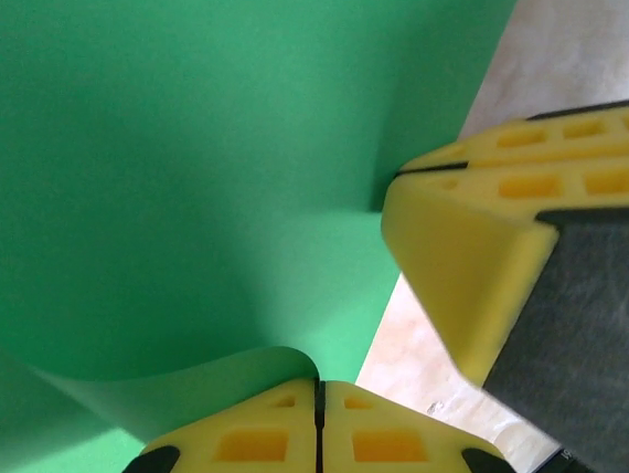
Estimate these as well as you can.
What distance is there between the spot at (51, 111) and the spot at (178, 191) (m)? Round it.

0.02

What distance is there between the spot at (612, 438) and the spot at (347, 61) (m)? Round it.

0.08

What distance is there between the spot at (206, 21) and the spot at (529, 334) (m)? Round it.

0.07

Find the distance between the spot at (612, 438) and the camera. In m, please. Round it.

0.07

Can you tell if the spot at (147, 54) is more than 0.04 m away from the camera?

Yes

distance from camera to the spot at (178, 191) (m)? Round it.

0.08

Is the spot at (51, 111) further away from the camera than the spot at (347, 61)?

No

